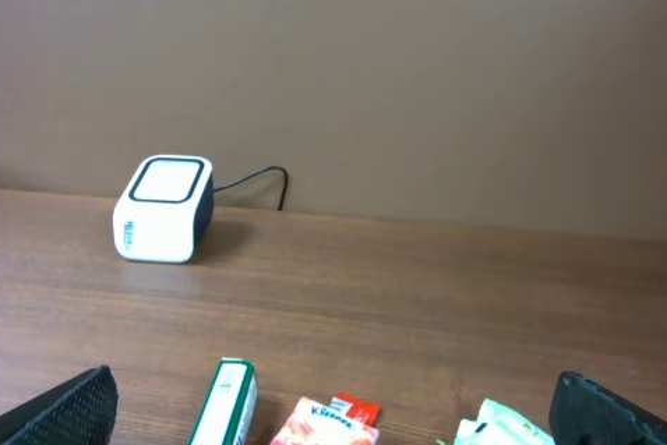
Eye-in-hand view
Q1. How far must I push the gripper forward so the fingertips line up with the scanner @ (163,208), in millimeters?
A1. 376 mm along the approach axis.

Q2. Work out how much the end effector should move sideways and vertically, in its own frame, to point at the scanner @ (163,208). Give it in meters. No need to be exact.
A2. Go 0.18 m to the left and 0.11 m down.

